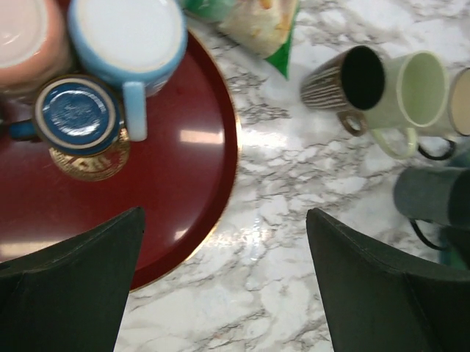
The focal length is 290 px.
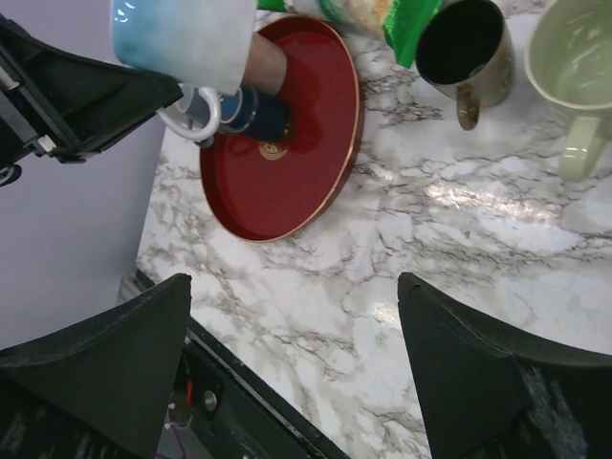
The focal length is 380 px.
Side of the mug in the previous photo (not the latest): right.
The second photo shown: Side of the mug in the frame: right.
